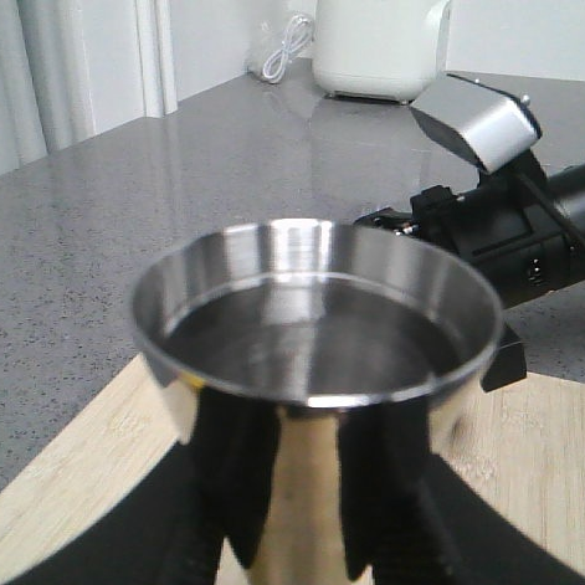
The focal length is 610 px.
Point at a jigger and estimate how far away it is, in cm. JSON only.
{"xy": [322, 342], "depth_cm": 9.9}
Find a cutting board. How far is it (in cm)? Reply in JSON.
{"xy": [570, 458], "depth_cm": 28.7}
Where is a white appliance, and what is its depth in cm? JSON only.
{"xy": [380, 49], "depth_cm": 93.9}
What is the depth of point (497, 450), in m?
0.292
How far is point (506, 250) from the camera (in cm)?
28.7
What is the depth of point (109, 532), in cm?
7.2
